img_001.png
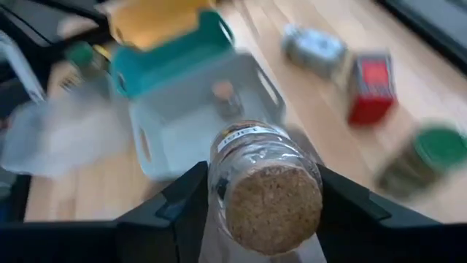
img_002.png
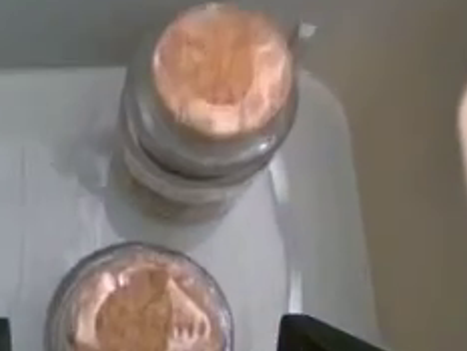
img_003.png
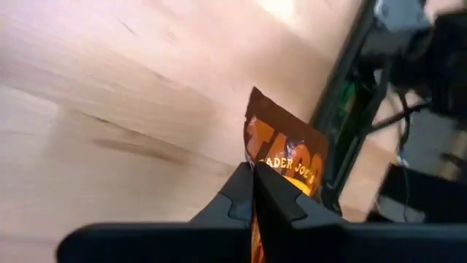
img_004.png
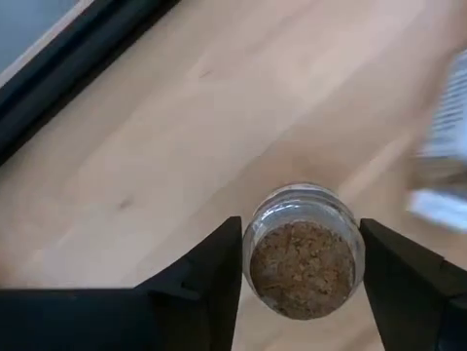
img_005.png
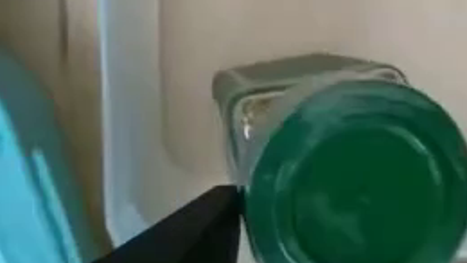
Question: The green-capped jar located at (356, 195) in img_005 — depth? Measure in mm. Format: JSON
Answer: {"answer_mm": 103}

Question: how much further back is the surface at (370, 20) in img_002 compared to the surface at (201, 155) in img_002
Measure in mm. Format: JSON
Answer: {"answer_mm": 44}

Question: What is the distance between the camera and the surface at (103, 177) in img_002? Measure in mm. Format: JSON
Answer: {"answer_mm": 194}

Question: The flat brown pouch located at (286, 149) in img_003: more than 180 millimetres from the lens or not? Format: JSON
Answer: {"answer": false}

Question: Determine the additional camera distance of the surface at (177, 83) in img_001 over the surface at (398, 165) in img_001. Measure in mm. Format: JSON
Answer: {"answer_mm": 117}

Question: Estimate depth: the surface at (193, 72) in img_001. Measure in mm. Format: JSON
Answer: {"answer_mm": 350}

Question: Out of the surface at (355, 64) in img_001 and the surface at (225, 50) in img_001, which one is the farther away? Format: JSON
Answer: {"answer": "surface at (225, 50) in img_001"}

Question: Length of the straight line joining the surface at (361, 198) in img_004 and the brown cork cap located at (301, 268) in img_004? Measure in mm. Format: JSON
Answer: {"answer_mm": 116}

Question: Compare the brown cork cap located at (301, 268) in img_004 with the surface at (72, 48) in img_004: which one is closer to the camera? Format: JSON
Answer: {"answer": "brown cork cap located at (301, 268) in img_004"}

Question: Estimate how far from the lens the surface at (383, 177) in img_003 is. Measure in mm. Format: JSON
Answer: {"answer_mm": 329}

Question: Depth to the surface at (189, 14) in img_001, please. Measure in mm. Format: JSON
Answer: {"answer_mm": 563}

